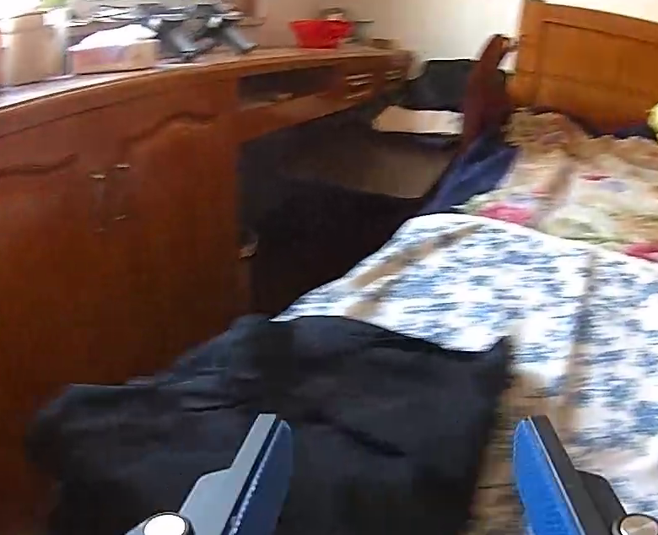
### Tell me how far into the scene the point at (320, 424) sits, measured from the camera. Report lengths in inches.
12 in

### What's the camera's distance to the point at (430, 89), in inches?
71 in

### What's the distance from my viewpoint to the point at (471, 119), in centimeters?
130 cm

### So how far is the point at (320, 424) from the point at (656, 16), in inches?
83 in

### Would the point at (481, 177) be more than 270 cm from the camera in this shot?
No

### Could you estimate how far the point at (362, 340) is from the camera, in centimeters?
39 cm

